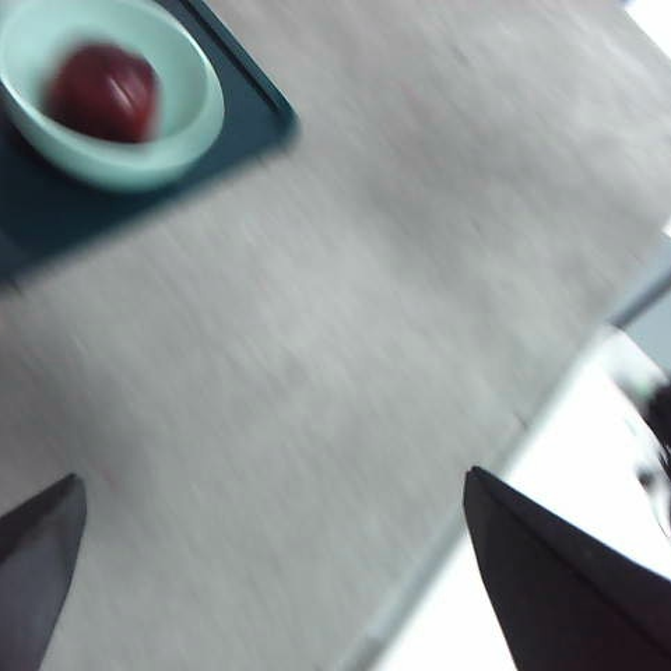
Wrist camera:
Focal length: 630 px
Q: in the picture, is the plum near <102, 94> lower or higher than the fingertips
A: higher
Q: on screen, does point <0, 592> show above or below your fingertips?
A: below
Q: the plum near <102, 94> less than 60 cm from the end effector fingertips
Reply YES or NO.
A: YES
